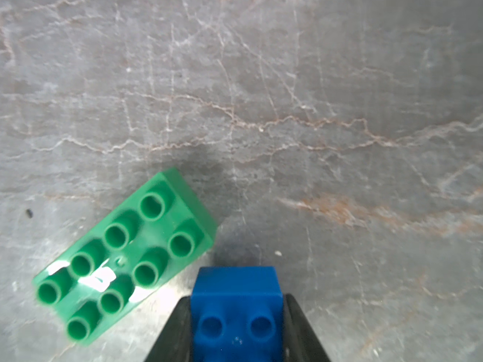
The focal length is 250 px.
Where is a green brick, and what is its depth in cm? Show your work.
Location: (158, 231)
Edge pixels: (97, 223), (153, 291)
Size in the image = sqrt((153 - 97)^2 + (291 - 223)^2) = 88 px
Physical size ≈ 3.0 cm
Distance from the camera = focal length * physical size / size in the image = 250 * 3.0 / 88 = 8.5 cm
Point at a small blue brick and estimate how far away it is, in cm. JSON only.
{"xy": [236, 296], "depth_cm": 8.5}
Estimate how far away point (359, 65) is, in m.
0.102
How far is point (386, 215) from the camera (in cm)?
10.7
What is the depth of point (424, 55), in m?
0.101
